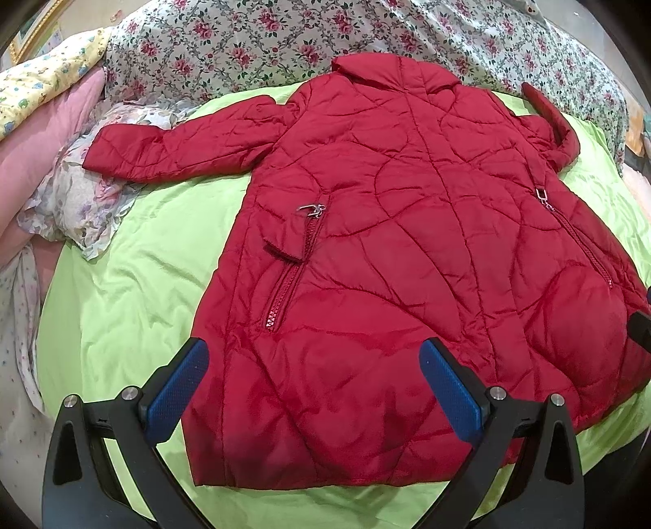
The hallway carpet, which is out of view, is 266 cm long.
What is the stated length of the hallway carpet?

266 cm.

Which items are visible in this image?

The items in view are a red quilted coat, a green sheet, floral fabric, pink fabric, yellow patterned fabric and a pair of black gripper jaws.

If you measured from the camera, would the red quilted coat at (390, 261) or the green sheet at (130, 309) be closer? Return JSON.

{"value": "red quilted coat"}

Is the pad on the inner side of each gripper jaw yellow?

No, the pads are blue.

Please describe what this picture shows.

A red quilted coat with zippered pockets lies spread out on a light green sheet, surrounded by patterned fabrics, with two dark gripper jaws in the foreground.

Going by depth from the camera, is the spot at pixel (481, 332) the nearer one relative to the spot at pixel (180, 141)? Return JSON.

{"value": true}

